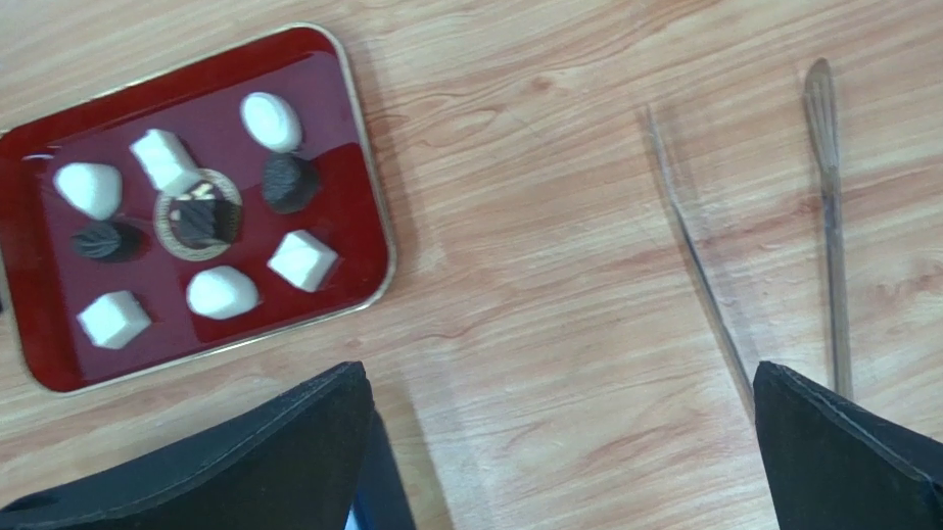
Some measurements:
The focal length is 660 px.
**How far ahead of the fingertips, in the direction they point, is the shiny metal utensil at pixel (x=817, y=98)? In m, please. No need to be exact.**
0.23 meters

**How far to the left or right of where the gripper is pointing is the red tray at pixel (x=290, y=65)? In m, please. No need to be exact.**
0.16 meters to the left

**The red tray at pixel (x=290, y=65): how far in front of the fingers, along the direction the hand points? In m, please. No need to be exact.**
0.27 meters

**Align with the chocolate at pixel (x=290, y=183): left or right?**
left

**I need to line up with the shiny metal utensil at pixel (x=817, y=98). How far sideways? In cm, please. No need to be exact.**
14 centimeters to the right

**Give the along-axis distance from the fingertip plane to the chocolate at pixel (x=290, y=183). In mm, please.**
203 millimeters

